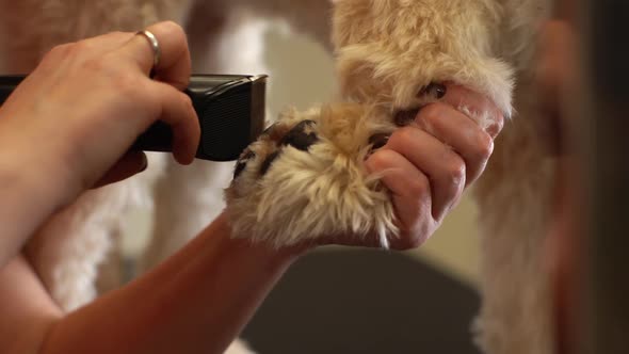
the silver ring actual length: 19 mm
